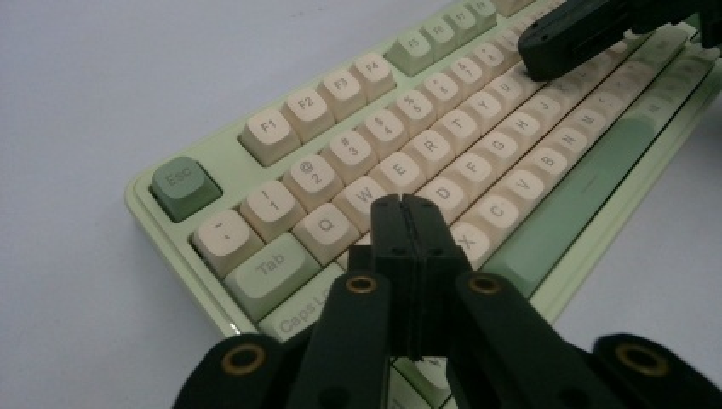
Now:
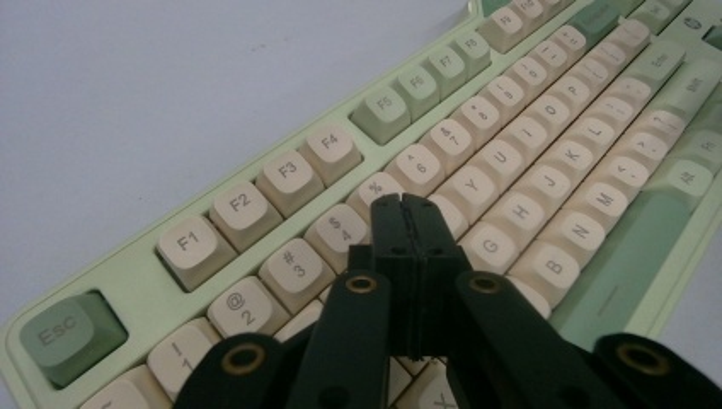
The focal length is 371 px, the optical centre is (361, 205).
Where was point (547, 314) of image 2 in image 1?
[542, 191]
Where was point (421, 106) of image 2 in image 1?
[441, 50]
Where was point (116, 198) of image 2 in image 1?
[188, 121]
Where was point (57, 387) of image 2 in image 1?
[174, 222]
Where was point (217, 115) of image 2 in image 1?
[266, 63]
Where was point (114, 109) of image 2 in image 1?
[180, 57]
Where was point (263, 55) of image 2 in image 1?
[302, 20]
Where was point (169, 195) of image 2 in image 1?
[231, 120]
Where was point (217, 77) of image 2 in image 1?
[264, 35]
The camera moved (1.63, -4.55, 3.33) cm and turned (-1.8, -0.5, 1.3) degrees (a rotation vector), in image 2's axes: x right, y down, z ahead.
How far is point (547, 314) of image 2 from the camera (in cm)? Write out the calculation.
In image 1: (542, 191)
Lens distortion: small
With the camera's turn undone = (542, 191) rotated by (1.8, 0.5, -1.3) degrees = (546, 175)
Parallax in y = 175 - 314 = -139 px
Pixels from centre = 175 - 205 = -30 px
Depth = (focal length * move down - pixels from centre * move ahead) / parallax = (371 * (-4.55) - (-30) * 3.33) / (-139) = (-1688.05 - (-99.9)) / (-139) = -1588.15 / (-139) = 11.4 cm
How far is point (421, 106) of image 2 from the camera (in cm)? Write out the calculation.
In image 1: (441, 50)
Lens distortion: small
With the camera's turn undone = (441, 50) rotated by (1.8, 0.5, -1.3) degrees = (442, 34)
Parallax in y = 34 - 106 = -72 px
Pixels from centre = 34 - 205 = -171 px
Depth = (focal length * move down - pixels from centre * move ahead) / parallax = (371 * (-4.55) - (-171) * 3.33) / (-72) = (-1688.05 - (-569.43)) / (-72) = -1118.62 / (-72) = 15.5 cm
